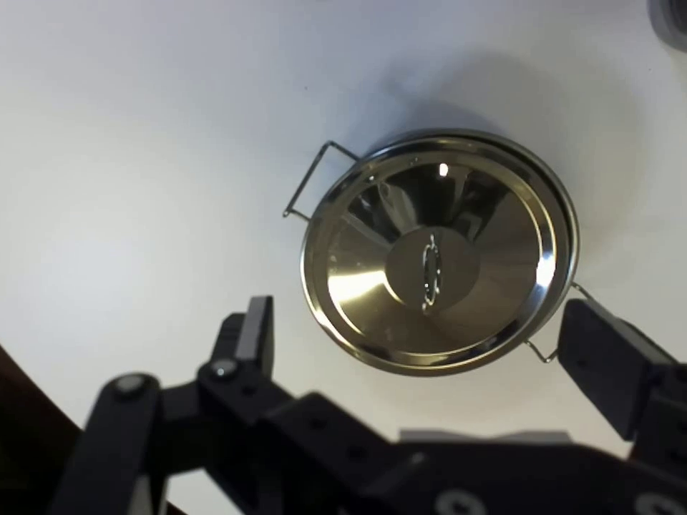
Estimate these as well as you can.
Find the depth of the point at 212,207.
I'd say 239 mm.
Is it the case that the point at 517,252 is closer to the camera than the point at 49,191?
Yep
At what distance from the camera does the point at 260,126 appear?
It's about 222 mm away.
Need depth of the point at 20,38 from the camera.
Around 211 mm.
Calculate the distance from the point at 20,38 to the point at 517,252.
Roughly 219 mm.
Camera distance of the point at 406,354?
It's 222 mm away.
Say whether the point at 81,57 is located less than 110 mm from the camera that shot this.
Nope
